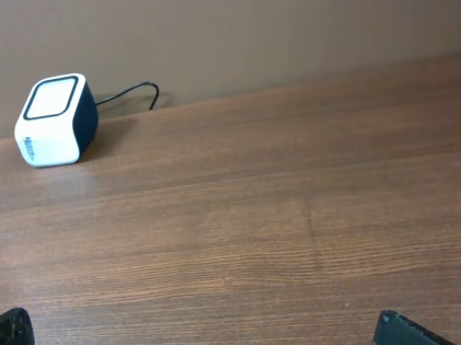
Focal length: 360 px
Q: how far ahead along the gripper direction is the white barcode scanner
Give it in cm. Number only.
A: 39.2
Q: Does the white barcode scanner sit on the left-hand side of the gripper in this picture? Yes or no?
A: Yes.
